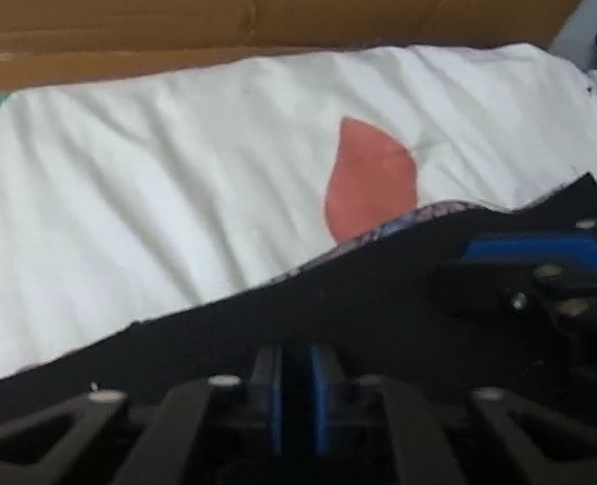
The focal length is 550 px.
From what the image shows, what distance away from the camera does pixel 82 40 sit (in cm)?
28.3

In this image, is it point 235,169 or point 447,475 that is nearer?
point 447,475

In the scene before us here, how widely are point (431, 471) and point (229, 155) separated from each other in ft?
0.683

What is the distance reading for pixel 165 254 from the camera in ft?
0.726

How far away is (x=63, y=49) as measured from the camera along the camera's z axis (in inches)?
11.30

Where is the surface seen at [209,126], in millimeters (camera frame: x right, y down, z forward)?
(-44, -58, 262)

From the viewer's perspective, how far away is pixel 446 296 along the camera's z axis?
0.166 m

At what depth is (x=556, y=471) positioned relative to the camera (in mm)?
65

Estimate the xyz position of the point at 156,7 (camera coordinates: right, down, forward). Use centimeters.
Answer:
(-7.9, -13.1, 27.3)

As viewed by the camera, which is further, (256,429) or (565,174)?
(565,174)

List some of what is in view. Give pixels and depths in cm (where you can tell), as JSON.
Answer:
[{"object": "cream sheet", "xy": [74, 211], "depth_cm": 22.2}, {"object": "black garment", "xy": [368, 299]}]

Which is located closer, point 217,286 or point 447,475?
point 447,475

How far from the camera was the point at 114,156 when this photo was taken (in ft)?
0.796

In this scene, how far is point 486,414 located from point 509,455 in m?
0.013

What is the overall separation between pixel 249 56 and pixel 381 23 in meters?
0.089

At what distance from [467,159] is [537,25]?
0.169 m

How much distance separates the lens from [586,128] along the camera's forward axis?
30.8 centimetres

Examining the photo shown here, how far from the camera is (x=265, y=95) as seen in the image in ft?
0.907
